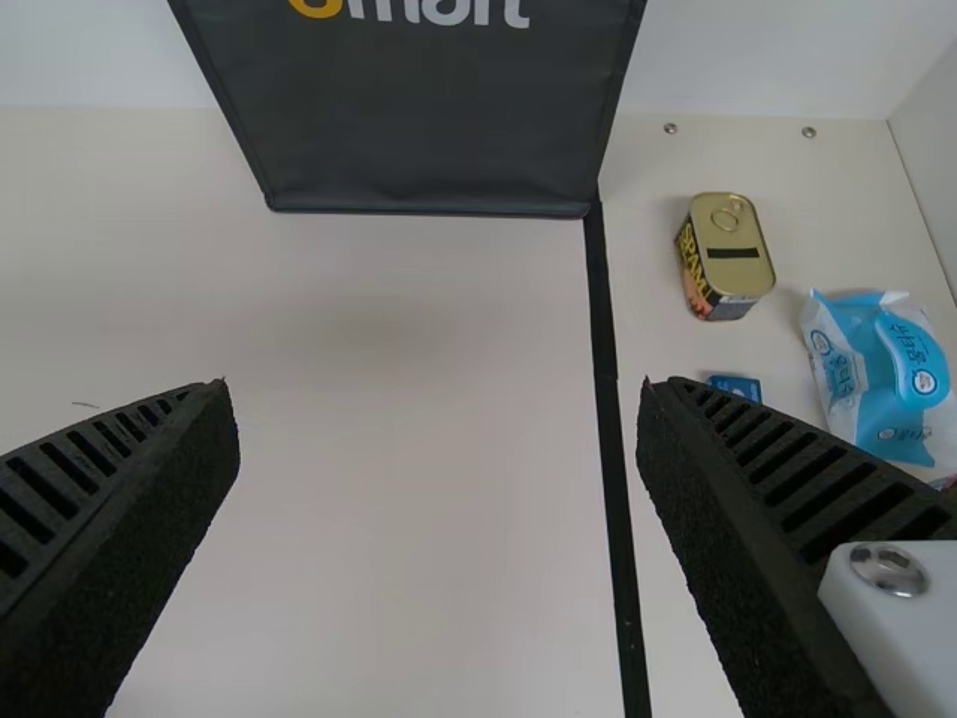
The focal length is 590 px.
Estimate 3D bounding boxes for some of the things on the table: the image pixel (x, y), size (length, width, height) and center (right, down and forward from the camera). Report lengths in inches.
- yellow tin can: [724, 258]; [4.0, 2.5, 1.7]; [7.9, -3.2, 19.4] in

